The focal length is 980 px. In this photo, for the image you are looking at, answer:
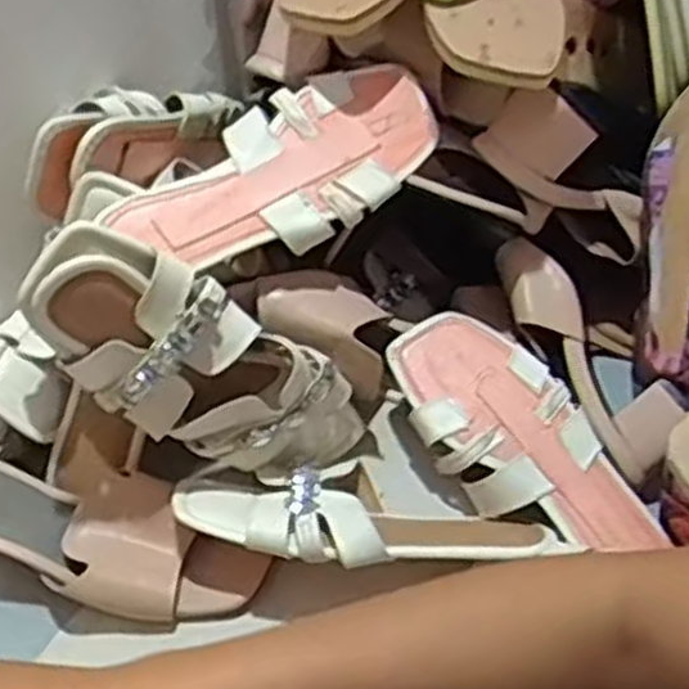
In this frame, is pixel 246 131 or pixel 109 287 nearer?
pixel 109 287

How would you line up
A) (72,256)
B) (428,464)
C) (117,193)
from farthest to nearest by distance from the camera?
(428,464)
(117,193)
(72,256)

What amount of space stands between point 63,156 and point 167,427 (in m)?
0.17

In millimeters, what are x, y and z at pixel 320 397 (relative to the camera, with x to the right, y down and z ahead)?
(-15, 35, 623)

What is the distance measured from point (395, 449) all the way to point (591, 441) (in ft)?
0.46

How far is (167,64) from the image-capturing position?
739 mm

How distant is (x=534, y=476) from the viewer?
62.8 cm

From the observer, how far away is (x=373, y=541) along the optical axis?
58.8 centimetres

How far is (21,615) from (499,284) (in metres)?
0.40

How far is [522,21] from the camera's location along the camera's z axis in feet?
2.00

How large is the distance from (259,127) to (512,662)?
0.38 metres

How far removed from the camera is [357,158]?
634 mm

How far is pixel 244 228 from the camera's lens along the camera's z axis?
1.997 ft

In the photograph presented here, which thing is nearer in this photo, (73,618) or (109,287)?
(109,287)

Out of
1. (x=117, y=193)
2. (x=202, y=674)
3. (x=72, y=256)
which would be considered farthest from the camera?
(x=117, y=193)

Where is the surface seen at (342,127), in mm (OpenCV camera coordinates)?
(0, -136, 638)

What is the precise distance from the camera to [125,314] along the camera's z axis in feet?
1.81

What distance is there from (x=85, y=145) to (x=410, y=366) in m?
0.24

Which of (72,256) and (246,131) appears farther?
(246,131)

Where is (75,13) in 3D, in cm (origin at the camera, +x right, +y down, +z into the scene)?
(-16.7, -20.5, 64.3)

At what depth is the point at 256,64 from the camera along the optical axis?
2.270ft

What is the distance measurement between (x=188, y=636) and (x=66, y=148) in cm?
31.2

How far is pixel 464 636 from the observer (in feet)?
1.21
